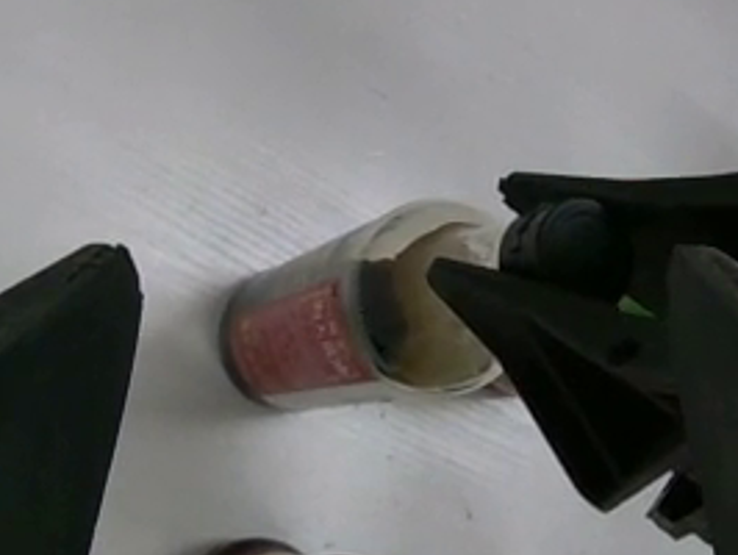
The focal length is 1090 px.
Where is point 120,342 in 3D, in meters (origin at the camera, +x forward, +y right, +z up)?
(0.145, -0.032, -0.008)

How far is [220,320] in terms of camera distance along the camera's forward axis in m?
0.495

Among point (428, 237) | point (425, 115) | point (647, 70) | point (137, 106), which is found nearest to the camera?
point (428, 237)

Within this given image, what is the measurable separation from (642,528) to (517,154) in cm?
20.5

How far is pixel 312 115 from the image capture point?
1.723 feet

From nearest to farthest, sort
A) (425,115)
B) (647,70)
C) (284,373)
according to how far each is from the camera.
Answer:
(284,373), (425,115), (647,70)

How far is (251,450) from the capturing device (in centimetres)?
49.3

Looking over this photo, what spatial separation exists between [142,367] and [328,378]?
11.0 centimetres

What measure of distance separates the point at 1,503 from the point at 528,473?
0.462m

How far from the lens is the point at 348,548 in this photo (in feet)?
1.662

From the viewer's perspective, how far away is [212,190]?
0.500 meters

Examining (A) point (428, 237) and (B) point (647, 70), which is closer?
(A) point (428, 237)

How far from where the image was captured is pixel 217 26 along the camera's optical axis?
1.675ft

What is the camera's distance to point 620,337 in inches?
10.11

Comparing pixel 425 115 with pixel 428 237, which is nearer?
pixel 428 237

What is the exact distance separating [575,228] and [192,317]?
24.3 cm

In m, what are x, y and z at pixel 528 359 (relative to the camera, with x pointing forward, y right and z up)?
(0.294, 0.043, -0.021)

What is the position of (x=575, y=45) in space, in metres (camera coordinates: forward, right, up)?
(0.597, 0.117, 0.131)

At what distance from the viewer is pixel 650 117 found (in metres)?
0.614

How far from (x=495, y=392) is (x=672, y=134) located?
195 mm

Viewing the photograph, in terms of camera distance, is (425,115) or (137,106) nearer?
(137,106)

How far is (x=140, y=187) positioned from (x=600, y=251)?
25.9cm

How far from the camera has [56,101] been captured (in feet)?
1.561
